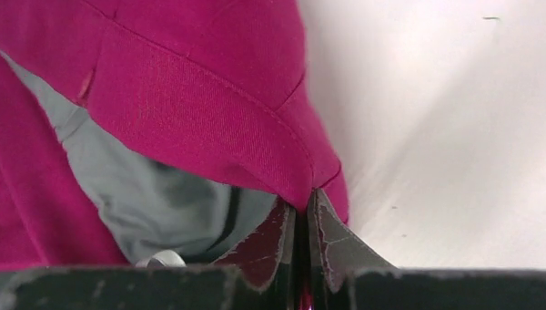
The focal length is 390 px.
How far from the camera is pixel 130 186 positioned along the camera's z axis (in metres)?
0.226

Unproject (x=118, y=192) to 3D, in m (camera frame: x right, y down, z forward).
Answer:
(-0.086, 0.021, 0.230)

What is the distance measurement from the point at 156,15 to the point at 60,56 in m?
0.050

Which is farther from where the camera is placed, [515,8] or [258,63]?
[515,8]

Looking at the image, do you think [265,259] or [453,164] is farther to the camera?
[453,164]

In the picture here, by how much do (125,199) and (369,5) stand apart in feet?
0.620

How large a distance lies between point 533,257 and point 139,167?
260 millimetres

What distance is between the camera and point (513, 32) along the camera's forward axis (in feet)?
0.783

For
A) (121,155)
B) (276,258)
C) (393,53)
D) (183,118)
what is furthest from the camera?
(393,53)

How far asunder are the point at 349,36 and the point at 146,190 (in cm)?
15.5

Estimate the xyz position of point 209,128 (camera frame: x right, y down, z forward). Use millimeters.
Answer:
(-21, -9, 136)

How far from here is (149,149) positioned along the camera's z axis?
147mm

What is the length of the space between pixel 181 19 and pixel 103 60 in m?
0.036

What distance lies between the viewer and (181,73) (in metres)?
0.141

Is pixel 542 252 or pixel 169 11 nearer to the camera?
pixel 169 11

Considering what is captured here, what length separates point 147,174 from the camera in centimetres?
22.0

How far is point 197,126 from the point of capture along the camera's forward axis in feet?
0.452

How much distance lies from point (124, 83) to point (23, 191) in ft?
0.471

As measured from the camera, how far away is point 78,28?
165 mm

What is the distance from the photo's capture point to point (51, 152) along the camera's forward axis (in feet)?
0.833

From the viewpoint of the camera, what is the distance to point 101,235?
9.71 inches

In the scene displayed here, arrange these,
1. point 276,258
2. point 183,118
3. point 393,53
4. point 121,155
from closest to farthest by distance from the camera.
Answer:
point 276,258 → point 183,118 → point 121,155 → point 393,53

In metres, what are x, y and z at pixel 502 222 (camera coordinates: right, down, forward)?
(0.155, 0.045, 0.253)
